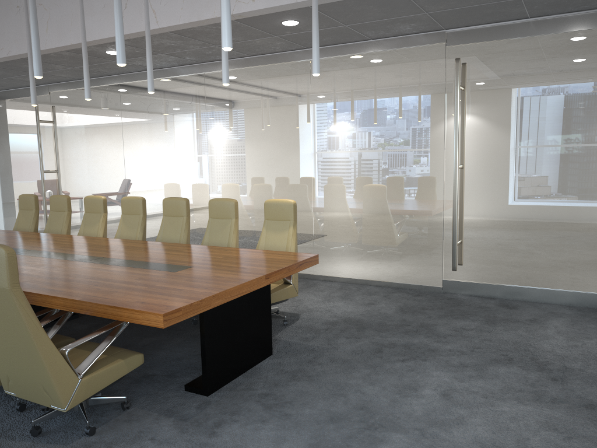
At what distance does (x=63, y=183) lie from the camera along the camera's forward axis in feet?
35.1

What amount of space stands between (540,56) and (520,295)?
2.98 meters

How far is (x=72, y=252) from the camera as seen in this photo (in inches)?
230

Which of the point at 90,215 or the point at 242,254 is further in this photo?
the point at 90,215

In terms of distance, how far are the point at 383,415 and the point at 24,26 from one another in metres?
7.20

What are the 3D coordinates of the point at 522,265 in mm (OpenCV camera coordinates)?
(2888, 537, 6662)

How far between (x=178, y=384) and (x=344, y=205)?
4.07 metres

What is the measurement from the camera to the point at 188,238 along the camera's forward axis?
6905 mm

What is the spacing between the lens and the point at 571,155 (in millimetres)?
6246

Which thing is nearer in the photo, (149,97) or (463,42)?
(463,42)

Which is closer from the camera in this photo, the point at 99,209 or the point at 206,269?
the point at 206,269

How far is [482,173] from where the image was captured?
6762 millimetres

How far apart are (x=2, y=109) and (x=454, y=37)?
976cm

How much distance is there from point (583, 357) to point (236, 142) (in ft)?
19.1

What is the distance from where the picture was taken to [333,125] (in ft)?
25.1

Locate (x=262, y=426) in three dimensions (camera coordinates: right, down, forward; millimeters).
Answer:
(-261, 1444, 3696)

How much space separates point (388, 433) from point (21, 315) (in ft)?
8.27

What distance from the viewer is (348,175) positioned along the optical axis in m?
7.63

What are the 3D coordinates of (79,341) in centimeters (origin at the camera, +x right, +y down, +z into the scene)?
(-149, 80, 352)

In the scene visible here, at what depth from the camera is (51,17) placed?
23.4 feet

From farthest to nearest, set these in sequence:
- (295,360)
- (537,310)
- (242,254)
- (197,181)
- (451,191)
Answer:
(197,181) → (451,191) → (537,310) → (242,254) → (295,360)

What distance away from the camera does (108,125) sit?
32.4 feet

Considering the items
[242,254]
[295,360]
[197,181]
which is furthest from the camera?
[197,181]
